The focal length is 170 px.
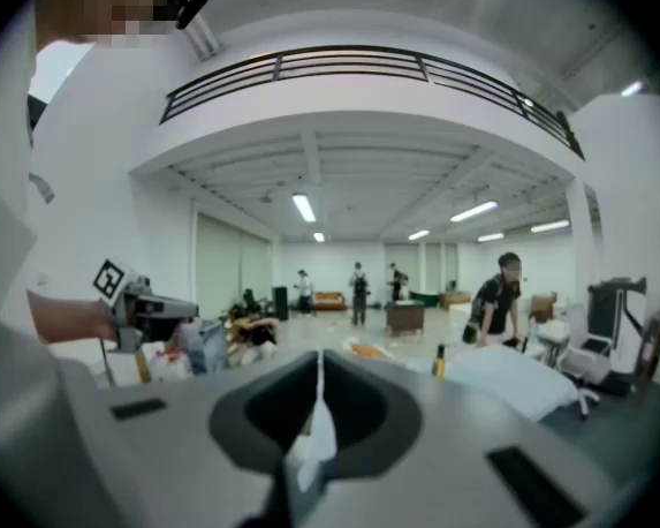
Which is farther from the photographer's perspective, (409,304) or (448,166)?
(409,304)

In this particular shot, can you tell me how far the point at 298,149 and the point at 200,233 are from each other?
236.9 cm

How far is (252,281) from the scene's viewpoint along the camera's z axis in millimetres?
4837

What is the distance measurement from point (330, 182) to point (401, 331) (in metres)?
3.484

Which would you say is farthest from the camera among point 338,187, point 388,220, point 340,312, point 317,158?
point 340,312

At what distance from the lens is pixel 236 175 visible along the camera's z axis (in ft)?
7.317

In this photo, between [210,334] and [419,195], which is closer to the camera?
[210,334]

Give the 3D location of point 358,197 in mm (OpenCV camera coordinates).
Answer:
(571, -1300, 3277)

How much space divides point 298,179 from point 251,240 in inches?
119.52

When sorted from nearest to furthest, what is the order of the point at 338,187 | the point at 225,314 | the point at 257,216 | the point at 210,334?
the point at 210,334, the point at 338,187, the point at 225,314, the point at 257,216

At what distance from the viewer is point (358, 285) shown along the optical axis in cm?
445.4

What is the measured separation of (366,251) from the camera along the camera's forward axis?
675.4cm

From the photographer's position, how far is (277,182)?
8.475 feet

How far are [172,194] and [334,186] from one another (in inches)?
100.90

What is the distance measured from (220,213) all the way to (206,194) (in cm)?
67.6

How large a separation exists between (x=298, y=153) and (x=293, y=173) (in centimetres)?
51.5

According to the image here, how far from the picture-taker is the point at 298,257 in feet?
22.381

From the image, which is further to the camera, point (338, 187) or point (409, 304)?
point (409, 304)

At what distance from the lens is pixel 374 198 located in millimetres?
3340

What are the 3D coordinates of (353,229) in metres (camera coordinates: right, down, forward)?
(0.802, -1.179, 5.933)

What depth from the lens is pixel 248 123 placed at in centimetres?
105.6

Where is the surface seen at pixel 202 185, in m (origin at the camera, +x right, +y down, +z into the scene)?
(-2.077, -1.309, 2.296)

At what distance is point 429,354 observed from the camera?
9.183 ft
